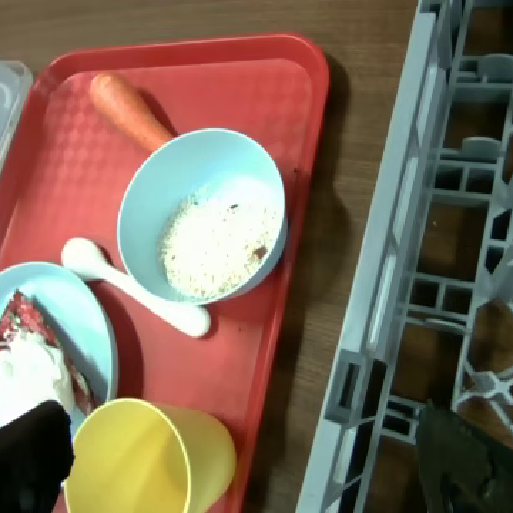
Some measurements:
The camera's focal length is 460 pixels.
gripper approach offset of the carrot: 12.4in
the red tray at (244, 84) distance from viewpoint: 14.4in
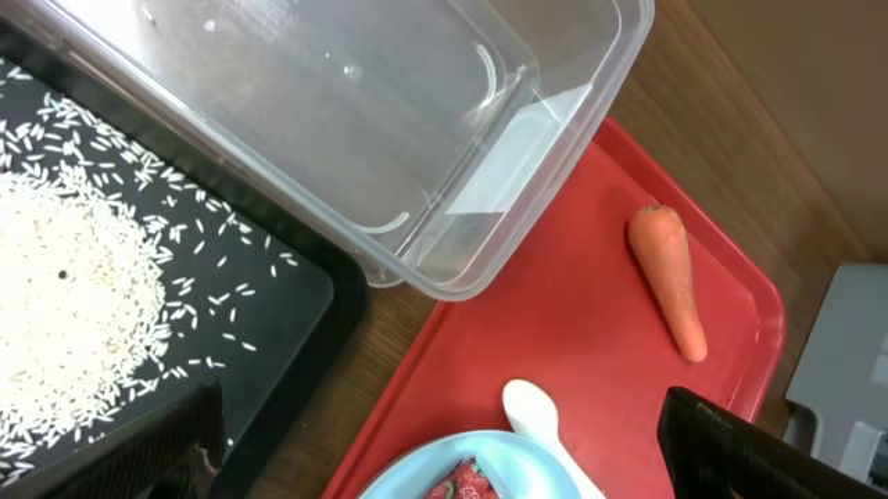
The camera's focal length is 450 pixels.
gripper approach offset of the white spoon: 5.9in
the red tray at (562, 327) distance from viewpoint: 12.5in
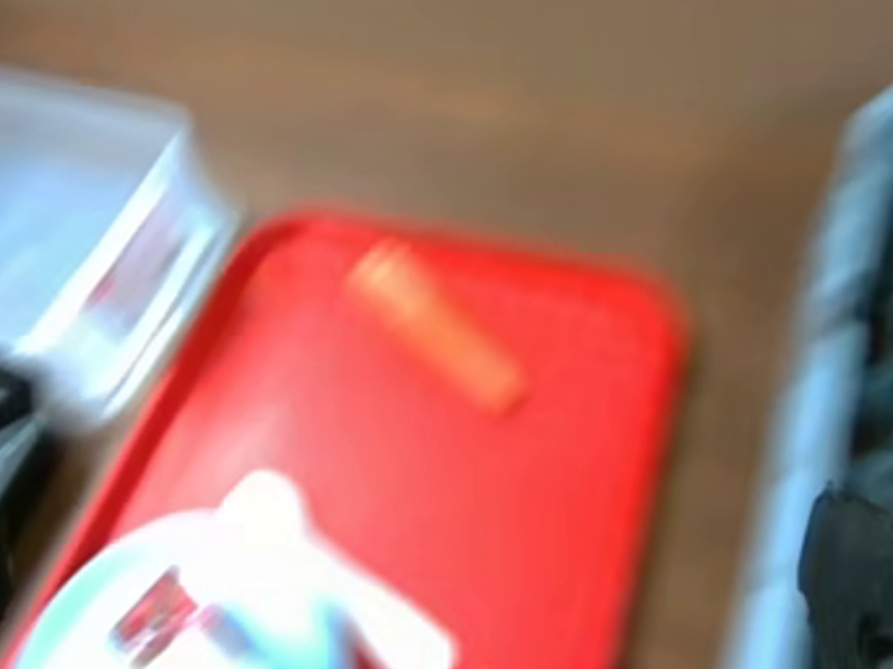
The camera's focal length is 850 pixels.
gripper approach offset of the red tray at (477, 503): 11.2in
the white spoon at (407, 641) distance from viewpoint: 16.6in
